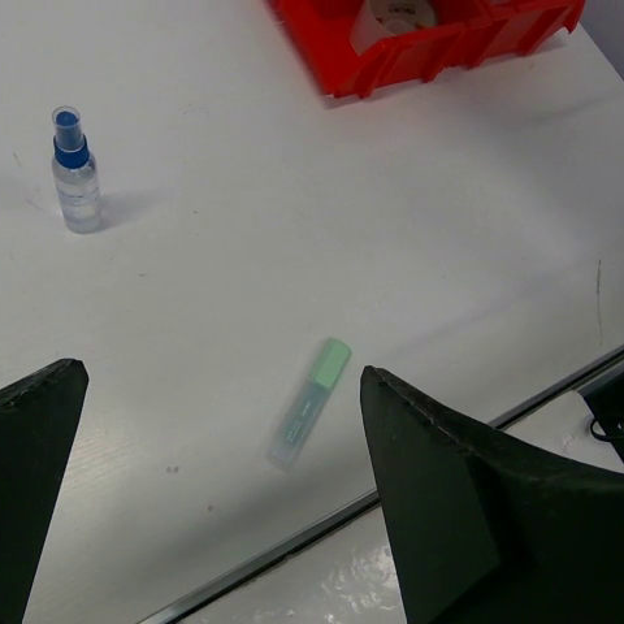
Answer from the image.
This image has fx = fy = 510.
Right now, the green highlighter at (310, 417) is 28.5 cm from the gripper tips.
The left/right gap between the gripper fingers and the bottle at (74, 169) measures 11.0 cm left.
The bottle at (74, 169) sits 35.1 cm from the camera.
